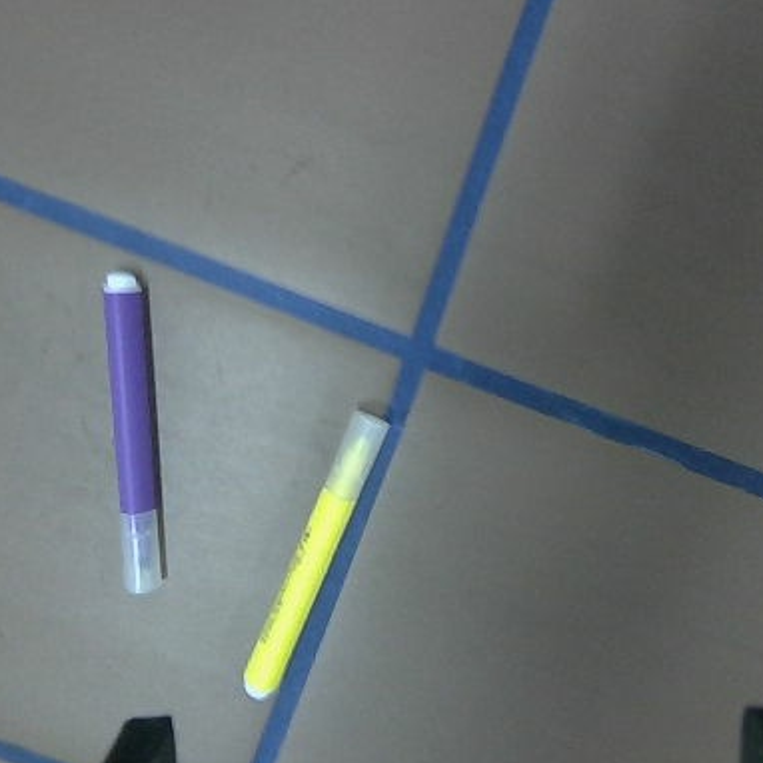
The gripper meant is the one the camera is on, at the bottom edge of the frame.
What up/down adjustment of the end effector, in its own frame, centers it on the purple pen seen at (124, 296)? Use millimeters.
75 millimeters up
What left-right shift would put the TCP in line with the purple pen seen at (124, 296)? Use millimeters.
118 millimeters left
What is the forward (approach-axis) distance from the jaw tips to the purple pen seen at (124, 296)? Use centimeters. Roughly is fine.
22 centimeters
